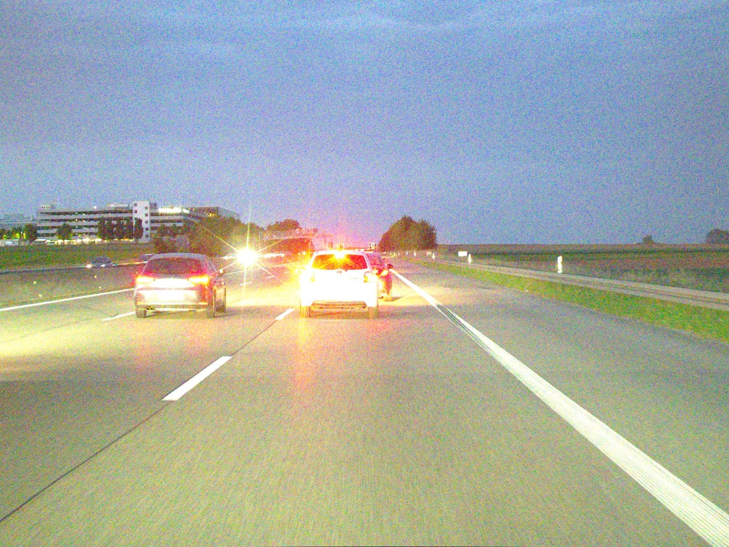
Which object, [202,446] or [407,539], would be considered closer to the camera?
[407,539]

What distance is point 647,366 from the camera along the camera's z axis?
20337 mm

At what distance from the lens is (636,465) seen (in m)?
11.0

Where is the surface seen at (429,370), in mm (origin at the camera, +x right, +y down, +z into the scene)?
(816, 1199, 19465)

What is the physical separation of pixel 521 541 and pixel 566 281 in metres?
45.5

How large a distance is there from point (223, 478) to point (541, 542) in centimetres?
295

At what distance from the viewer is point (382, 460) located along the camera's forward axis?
11.3 metres

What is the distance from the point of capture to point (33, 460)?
11.2 meters

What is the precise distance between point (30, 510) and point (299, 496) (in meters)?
1.62

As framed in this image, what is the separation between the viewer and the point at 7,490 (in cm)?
978

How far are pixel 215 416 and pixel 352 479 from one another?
12.9 ft

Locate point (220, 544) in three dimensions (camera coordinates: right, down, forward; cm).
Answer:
(-75, 140, 814)

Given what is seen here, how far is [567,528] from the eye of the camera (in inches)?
334

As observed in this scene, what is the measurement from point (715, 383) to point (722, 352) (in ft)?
18.9

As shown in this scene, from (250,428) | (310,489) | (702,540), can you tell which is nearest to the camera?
(702,540)

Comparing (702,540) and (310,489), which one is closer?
(702,540)

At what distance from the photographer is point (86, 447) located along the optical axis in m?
11.9

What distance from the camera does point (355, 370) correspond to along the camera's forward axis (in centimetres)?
1941

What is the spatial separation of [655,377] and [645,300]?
55.4 ft

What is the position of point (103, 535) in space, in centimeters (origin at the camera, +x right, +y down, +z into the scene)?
(-138, 137, 827)

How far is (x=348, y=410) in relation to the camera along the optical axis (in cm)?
1474

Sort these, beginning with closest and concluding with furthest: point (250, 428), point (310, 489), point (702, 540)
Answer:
point (702, 540)
point (310, 489)
point (250, 428)

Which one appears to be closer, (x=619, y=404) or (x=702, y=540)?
(x=702, y=540)
